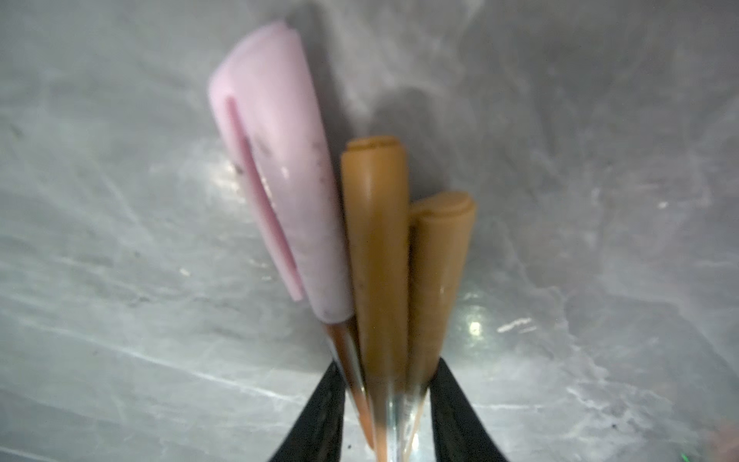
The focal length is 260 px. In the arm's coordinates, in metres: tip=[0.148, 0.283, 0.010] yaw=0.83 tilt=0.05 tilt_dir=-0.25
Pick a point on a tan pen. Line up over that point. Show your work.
Tan pen: at (383, 369)
Spot straight below the gripper: (383, 371)
Offset right in the image ≈ 0.000 m
Offset up in the image ≈ 0.024 m
Image right, in the arm's axes = (cos(yaw), sin(yaw)) = (cos(0.83), sin(0.83)) = (0.675, 0.738)
Image up, in the arm's axes = (-sin(yaw), cos(yaw)) = (-0.738, 0.675)
Move = offset right × image right + offset up × image up = 0.000 × (0.675, 0.738) + 0.024 × (-0.738, 0.675) = (-0.018, 0.016) m
Target = tip + move = (0.148, 0.283) + (-0.018, 0.016) = (0.130, 0.299) m
Length of the move = √((-0.018)² + 0.016²) = 0.024 m
Already lined up (within 0.02 m)? 0.024 ≥ 0.02, so no
